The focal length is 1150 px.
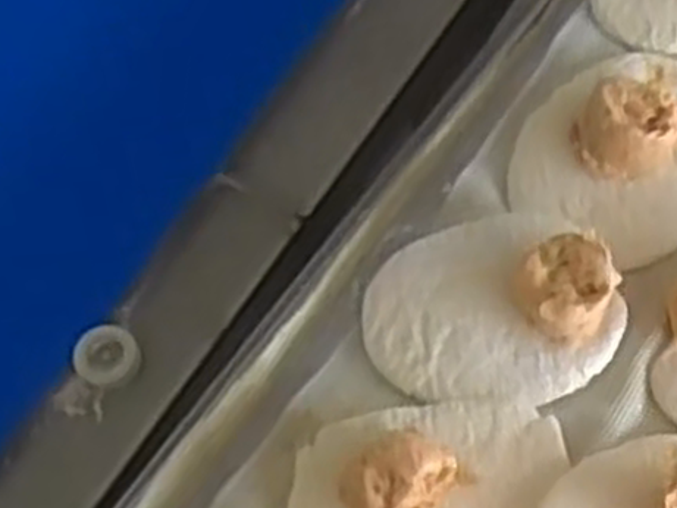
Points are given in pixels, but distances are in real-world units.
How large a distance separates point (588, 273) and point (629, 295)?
3.6 centimetres

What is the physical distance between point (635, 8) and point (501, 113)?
0.08 m

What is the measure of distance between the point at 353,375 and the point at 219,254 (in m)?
0.16

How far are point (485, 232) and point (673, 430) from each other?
11.3cm

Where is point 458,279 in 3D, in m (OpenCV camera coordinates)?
(0.050, 0.011, 0.475)

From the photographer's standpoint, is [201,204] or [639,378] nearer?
[639,378]

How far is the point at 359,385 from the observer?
1.542ft

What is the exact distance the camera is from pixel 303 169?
0.62 meters

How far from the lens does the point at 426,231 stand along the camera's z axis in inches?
19.45

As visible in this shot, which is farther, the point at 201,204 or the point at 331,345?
the point at 201,204

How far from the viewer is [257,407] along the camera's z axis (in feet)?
1.55

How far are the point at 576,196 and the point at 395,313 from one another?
3.68 inches

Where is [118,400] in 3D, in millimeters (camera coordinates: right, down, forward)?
(-107, 72, 577)

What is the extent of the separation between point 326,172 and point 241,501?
0.22 m

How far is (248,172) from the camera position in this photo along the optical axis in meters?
0.62

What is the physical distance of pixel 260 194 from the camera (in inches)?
24.30

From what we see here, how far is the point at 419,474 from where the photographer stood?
1.366ft

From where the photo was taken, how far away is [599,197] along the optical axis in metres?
0.49

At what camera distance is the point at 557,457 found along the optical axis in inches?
17.42

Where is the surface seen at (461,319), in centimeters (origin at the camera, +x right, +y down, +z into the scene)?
(5.1, 2.7, 46.8)
